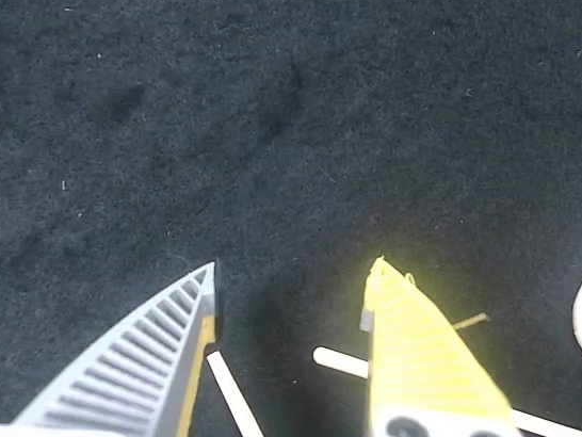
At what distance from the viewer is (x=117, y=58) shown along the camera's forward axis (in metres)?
0.169

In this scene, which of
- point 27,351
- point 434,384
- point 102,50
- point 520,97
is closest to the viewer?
point 434,384

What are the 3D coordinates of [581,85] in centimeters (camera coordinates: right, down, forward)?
(12.0, -5.5, 20.5)

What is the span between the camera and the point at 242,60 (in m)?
0.177

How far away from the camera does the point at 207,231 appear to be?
0.539 ft

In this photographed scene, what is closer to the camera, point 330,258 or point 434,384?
point 434,384

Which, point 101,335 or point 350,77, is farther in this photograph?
point 350,77

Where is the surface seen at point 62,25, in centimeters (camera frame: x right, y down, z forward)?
(-8.0, -6.8, 16.7)

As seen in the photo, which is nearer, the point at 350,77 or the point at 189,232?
the point at 189,232

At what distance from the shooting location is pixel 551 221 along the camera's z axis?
7.52 inches

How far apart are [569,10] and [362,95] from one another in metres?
0.104

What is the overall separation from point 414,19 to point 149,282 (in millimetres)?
143

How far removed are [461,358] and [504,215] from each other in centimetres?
10.6

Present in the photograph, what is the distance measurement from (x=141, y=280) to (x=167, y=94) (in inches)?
2.59

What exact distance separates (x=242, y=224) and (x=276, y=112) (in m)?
0.044

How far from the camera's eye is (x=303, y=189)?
17.4cm

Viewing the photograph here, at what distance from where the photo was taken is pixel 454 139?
0.189 metres

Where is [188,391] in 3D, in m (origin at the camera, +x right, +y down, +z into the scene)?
(-0.020, 0.034, 0.095)

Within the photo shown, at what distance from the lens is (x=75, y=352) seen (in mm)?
151

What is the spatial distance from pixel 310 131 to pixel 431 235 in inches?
2.29

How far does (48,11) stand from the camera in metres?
0.166

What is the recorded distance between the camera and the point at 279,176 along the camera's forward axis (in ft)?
0.567

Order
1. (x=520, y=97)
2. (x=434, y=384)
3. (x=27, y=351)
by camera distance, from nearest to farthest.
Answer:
(x=434, y=384), (x=27, y=351), (x=520, y=97)
